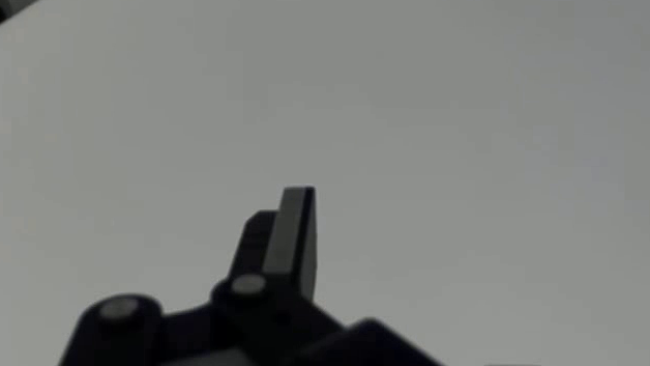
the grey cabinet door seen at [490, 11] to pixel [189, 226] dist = 21 cm
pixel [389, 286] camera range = 34 cm
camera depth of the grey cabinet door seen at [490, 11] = 40 cm
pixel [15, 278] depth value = 28 cm
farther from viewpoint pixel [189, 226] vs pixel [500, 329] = pixel [500, 329]
